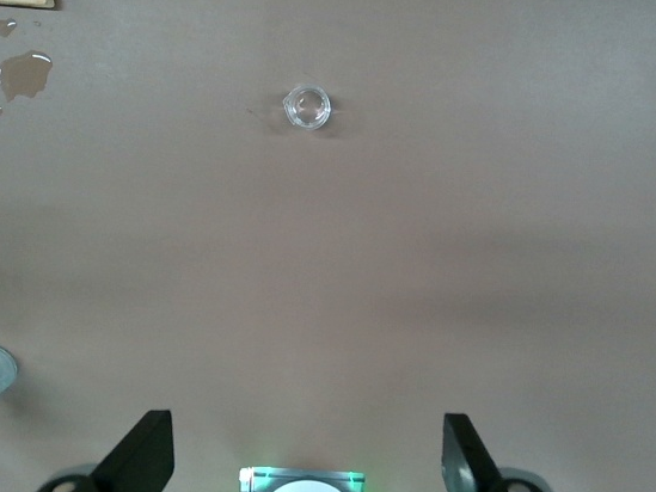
Question: For the point at (647,333) and the point at (16,20), whose distance to the camera is larger?
Answer: The point at (647,333).

Question: Tell me how far into the scene the point at (433,221) sits, measured from the camera.
Answer: 0.609 metres.

Question: Can you tell how far the point at (514,342) is from the camera?
Answer: 0.658 metres.

Question: how far away is the point at (570,103) from the camera in this shot
Answer: 0.564 metres.

Question: Find the depth of the point at (618,73).
Answer: 0.554 metres.

Question: Please tell me the depth of the point at (467,186) as seen from the camera.
Answer: 0.595 metres.

Question: need distance the point at (514,342) to the point at (618,73)
Answer: 0.376 metres.

